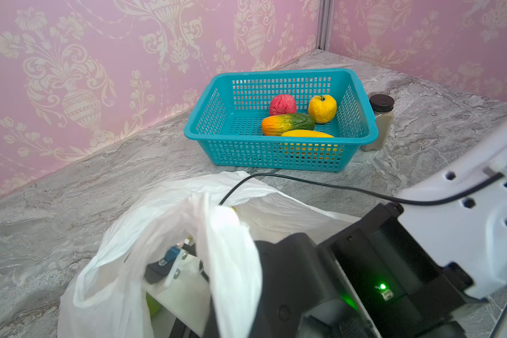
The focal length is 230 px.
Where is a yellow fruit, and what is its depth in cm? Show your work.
Location: (323, 103)
Endpoints: (308, 109), (336, 109)
Apparent span = 336 - 308 = 28 px
True span ≈ 6.3 cm
Depth = focal length × true span / apparent span = 230 × 6.3 / 28 = 51.8 cm
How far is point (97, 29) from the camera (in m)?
0.537
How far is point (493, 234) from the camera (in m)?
0.126
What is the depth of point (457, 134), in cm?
50.0
